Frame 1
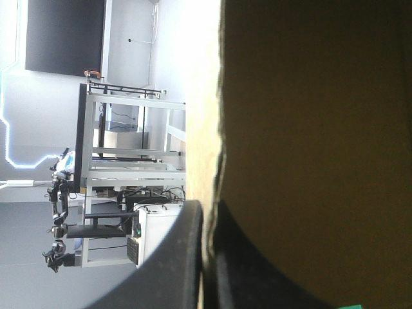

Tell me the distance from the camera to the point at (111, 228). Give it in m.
Approximately 2.60 meters.
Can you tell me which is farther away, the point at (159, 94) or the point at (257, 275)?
The point at (159, 94).
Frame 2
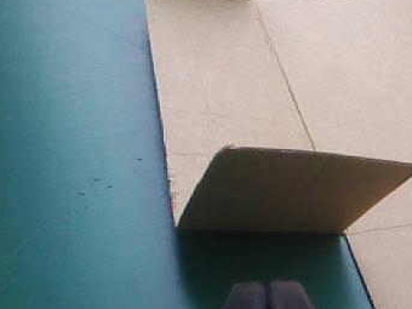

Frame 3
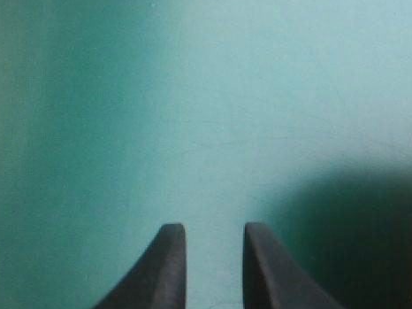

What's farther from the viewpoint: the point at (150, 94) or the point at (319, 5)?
The point at (319, 5).
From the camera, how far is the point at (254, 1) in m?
Approximately 0.36 meters.
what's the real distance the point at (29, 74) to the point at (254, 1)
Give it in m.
Approximately 0.19 meters.
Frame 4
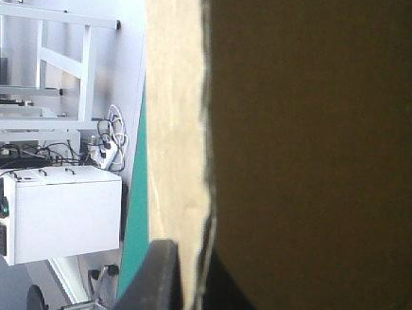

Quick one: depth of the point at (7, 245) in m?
Approximately 2.43 meters.
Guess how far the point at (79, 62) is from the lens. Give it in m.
Approximately 3.02 meters.
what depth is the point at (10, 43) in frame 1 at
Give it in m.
Approximately 4.07 meters.
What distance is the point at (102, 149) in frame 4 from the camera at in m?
Approximately 3.01 meters.
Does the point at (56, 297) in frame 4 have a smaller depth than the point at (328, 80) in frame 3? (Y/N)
N.
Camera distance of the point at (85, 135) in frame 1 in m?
Approximately 2.28 meters.
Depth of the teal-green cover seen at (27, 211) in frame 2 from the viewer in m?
Approximately 0.34 meters.
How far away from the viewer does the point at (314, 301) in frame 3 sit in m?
Approximately 0.08 meters.
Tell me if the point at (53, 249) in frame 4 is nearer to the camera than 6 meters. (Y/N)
Y.
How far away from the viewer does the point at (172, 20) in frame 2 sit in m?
Approximately 0.48 meters.
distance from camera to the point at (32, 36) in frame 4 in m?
Approximately 3.84 meters.
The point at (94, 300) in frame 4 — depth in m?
Approximately 3.10 meters.
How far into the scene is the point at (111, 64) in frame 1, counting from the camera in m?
Approximately 4.67 meters.
